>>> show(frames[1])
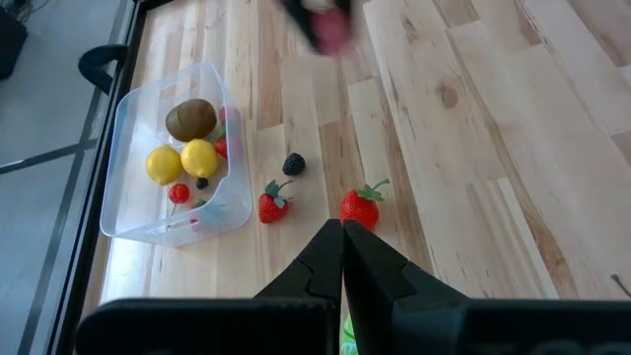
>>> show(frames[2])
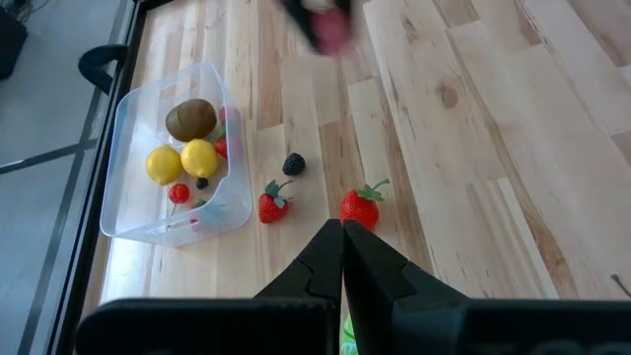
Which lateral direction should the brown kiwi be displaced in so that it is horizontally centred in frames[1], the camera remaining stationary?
right
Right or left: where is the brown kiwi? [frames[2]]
left
